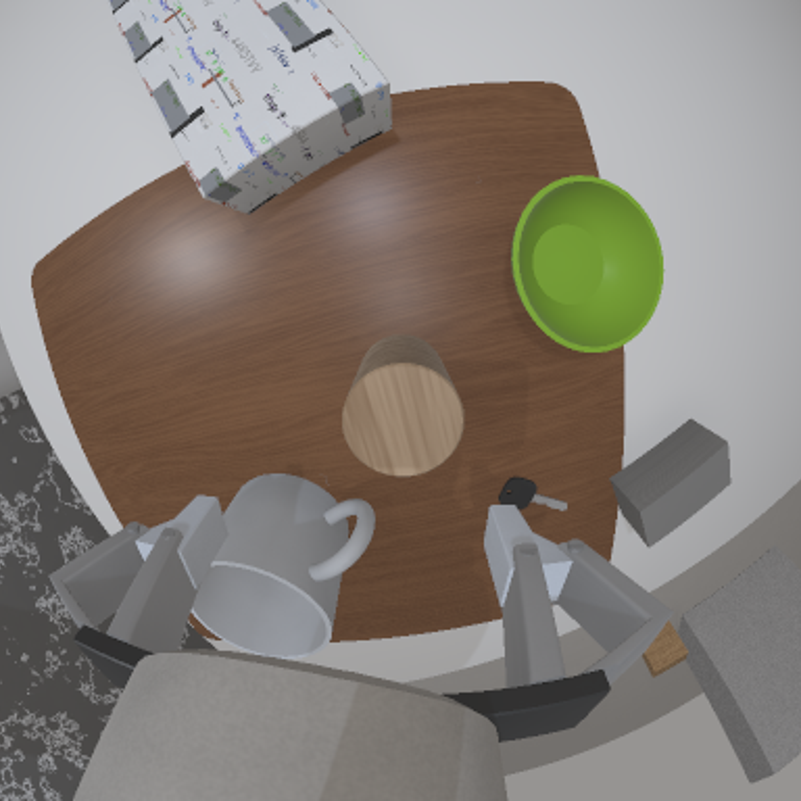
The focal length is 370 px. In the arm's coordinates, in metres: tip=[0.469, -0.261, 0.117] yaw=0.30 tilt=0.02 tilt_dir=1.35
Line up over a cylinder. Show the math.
Cylinder: at (403, 409)
Spot straight below the gripper: (370, 410)
Gap right in the picture ~ 0.019 m
Gap up in the picture ~ 0.028 m
Picture right, in the arm's axes = (cos(yaw), sin(yaw)) = (cos(0.30), sin(0.30)) = (0.955, 0.296)
Picture up, in the arm's axes = (-sin(yaw), cos(yaw)) = (-0.296, 0.955)
Move = gap right * picture right + gap up * picture up = 0.019 * (0.955, 0.296) + 0.028 * (-0.296, 0.955) = (0.010, 0.032) m
Goal = tip + move = (0.469, -0.261) + (0.010, 0.032) = (0.479, -0.229) m
Distance to move = sqrt(0.010**2 + 0.032**2) = 0.034 m
Lined up before moving (within 0.02 m)? 0.034 >= 0.02, so no
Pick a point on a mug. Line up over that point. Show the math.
Mug: at (284, 549)
Spot straight below the gripper: (370, 410)
Gap right in the picture ~ -0.042 m
Gap up in the picture ~ -0.052 m
Picture right, in the arm's axes = (cos(yaw), sin(yaw)) = (cos(0.30), sin(0.30)) = (0.955, 0.296)
Picture up, in the arm's axes = (-sin(yaw), cos(yaw)) = (-0.296, 0.955)
Move = gap right * picture right + gap up * picture up = -0.042 * (0.955, 0.296) + (-0.052) * (-0.296, 0.955) = (-0.025, -0.062) m
Goal = tip + move = (0.469, -0.261) + (-0.025, -0.062) = (0.444, -0.323) m
Distance to move = sqrt((-0.025)**2 + (-0.062)**2) = 0.067 m
Lined up before moving (within 0.02 m)? 0.067 >= 0.02, so no
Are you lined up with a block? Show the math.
Block: at (672, 480)
Spot straight below the gripper: (370, 410)
Gap right in the picture ~ 0.202 m
Gap up in the picture ~ -0.037 m
Picture right, in the arm's axes = (cos(yaw), sin(yaw)) = (cos(0.30), sin(0.30)) = (0.955, 0.296)
Picture up, in the arm's axes = (-sin(yaw), cos(yaw)) = (-0.296, 0.955)
Move = gap right * picture right + gap up * picture up = 0.202 * (0.955, 0.296) + (-0.037) * (-0.296, 0.955) = (0.204, 0.024) m
Goal = tip + move = (0.469, -0.261) + (0.204, 0.024) = (0.673, -0.237) m
Distance to move = sqrt(0.204**2 + 0.024**2) = 0.205 m
Lined up (within 0.02 m)? 0.205 >= 0.02, so no
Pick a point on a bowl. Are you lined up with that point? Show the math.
Bowl: at (587, 263)
Spot straight below the gripper: (370, 410)
Gap right in the picture ~ 0.128 m
Gap up in the picture ~ 0.093 m
Picture right, in the arm's axes = (cos(yaw), sin(yaw)) = (cos(0.30), sin(0.30)) = (0.955, 0.296)
Picture up, in the arm's axes = (-sin(yaw), cos(yaw)) = (-0.296, 0.955)
Move = gap right * picture right + gap up * picture up = 0.128 * (0.955, 0.296) + 0.093 * (-0.296, 0.955) = (0.095, 0.127) m
Goal = tip + move = (0.469, -0.261) + (0.095, 0.127) = (0.564, -0.134) m
Distance to move = sqrt(0.095**2 + 0.127**2) = 0.159 m
Lined up (within 0.02 m)? 0.159 >= 0.02, so no
